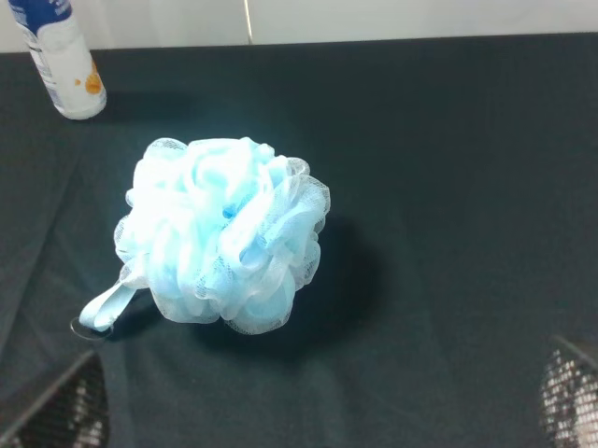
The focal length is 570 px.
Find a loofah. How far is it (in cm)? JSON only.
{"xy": [224, 245], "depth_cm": 36.2}
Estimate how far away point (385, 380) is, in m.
0.397
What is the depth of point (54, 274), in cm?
46.1
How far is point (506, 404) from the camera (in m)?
0.385
